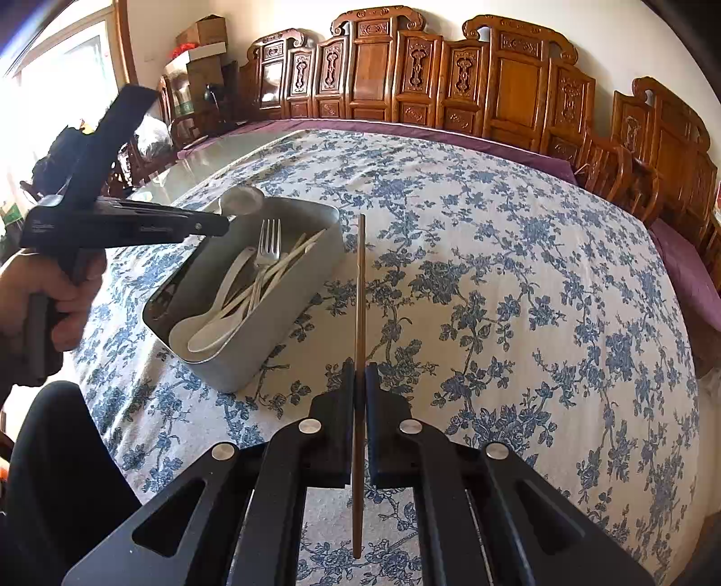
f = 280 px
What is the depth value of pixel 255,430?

About 7.5 inches.

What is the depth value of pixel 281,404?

About 8.0 inches.

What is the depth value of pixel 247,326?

About 7.6 inches.

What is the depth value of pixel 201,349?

About 8.0 inches.

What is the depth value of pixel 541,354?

About 8.4 inches.

